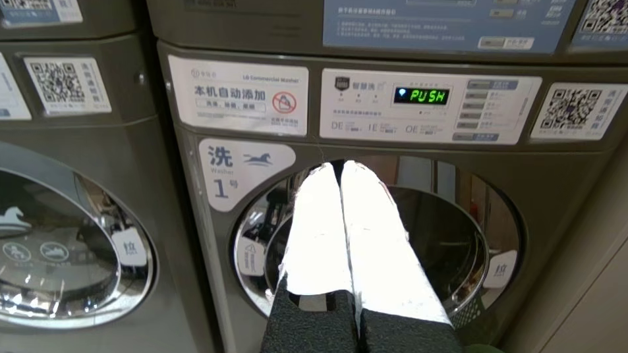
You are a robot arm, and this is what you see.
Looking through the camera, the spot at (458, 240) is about 31 inches away.
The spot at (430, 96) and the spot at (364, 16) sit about 6 inches from each other.
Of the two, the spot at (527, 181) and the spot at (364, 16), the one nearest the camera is the spot at (364, 16).
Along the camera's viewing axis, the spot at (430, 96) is 23 inches out.
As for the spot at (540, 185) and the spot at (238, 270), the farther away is the spot at (238, 270).
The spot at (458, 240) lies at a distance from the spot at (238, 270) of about 17 inches.
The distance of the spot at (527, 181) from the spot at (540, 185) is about 1 inch.
